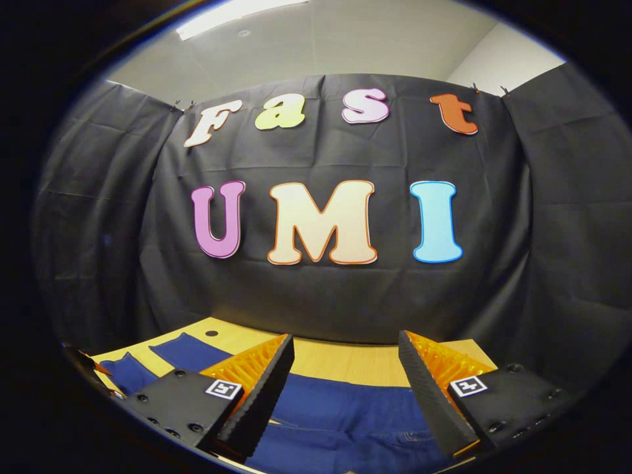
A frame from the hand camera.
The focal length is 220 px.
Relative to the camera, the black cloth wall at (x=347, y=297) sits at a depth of 60.2 centimeters.
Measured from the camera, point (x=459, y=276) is 52.3 centimeters away.
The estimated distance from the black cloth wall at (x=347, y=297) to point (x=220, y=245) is 47.9 centimeters.
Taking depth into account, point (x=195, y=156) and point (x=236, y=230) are 47.0 centimeters apart.
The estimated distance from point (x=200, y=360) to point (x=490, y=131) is 143.5 centimeters.
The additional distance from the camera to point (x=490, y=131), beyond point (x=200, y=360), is 10.6 centimeters.
